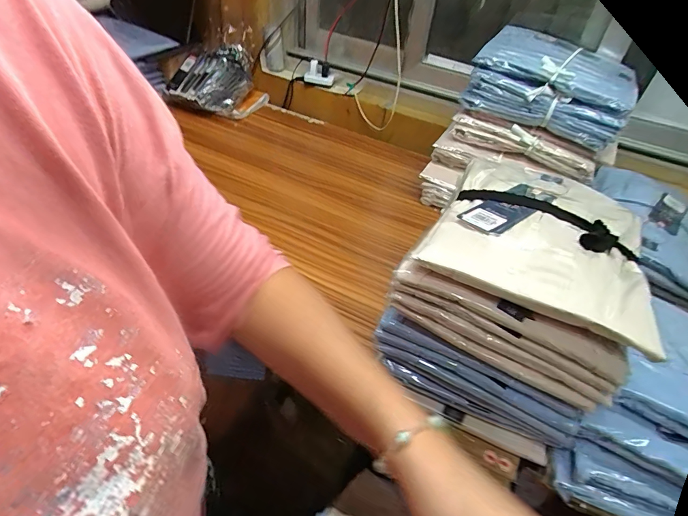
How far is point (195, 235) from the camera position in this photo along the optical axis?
0.253 metres

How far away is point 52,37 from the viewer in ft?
0.506

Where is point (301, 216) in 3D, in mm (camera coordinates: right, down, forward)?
(-80, -78, 742)

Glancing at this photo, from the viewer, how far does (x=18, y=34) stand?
14.5 centimetres

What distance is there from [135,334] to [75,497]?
69 millimetres

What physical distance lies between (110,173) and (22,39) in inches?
2.25

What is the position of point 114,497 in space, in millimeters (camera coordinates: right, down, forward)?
(-104, 108, 178)

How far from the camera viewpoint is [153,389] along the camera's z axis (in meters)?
0.193

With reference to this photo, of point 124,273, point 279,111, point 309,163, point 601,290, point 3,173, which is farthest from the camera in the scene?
point 279,111

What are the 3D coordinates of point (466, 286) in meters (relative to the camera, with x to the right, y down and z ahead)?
(0.112, 0.026, 0.361)

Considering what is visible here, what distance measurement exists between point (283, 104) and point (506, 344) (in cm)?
91.1

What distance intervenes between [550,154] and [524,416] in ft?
1.601

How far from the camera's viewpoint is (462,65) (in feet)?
2.931

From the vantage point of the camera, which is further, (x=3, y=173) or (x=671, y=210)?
(x=671, y=210)

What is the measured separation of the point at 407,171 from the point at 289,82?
0.418 m

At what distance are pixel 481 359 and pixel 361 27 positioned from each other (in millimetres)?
945

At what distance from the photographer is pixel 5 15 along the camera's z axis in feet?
0.466

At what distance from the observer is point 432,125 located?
0.916 m

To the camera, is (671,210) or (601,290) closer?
(601,290)

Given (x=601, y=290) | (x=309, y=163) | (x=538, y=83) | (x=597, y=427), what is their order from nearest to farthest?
(x=601, y=290)
(x=597, y=427)
(x=538, y=83)
(x=309, y=163)

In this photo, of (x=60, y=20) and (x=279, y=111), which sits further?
(x=279, y=111)

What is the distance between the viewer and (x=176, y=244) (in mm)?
244

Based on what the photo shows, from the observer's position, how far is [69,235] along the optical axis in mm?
163
